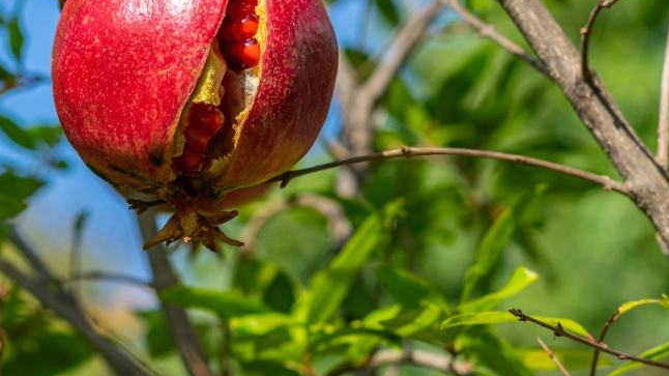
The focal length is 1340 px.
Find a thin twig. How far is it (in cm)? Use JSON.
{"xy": [455, 151], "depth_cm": 46.0}
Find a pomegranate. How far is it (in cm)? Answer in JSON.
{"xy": [192, 76], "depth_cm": 39.1}
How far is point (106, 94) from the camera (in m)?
0.396
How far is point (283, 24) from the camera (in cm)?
40.1
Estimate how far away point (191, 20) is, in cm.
39.5
